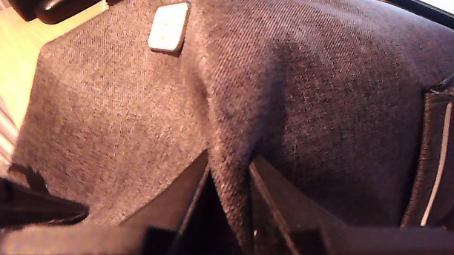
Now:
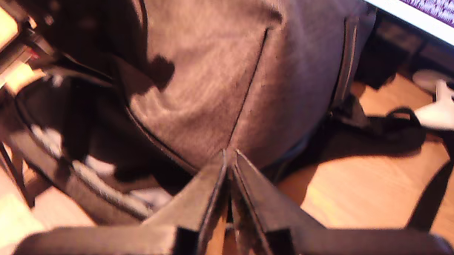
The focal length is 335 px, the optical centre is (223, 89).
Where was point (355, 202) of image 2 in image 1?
out of view
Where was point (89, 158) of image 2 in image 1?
out of view
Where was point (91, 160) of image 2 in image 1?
out of view
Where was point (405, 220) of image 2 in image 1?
out of view
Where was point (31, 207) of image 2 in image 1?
out of view
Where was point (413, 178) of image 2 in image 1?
out of view
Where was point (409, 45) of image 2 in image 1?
out of view
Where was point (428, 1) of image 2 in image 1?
out of view
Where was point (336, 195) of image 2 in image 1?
out of view
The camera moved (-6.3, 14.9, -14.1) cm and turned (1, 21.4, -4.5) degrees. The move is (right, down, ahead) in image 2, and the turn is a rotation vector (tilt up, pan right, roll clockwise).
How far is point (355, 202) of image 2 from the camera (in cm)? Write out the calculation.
Match in image 1: out of view, so can't triangulate
Depth by eye ≈ 43.7 cm
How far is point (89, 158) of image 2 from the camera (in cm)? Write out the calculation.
Match in image 1: out of view, so can't triangulate
Depth by eye ≈ 31.6 cm
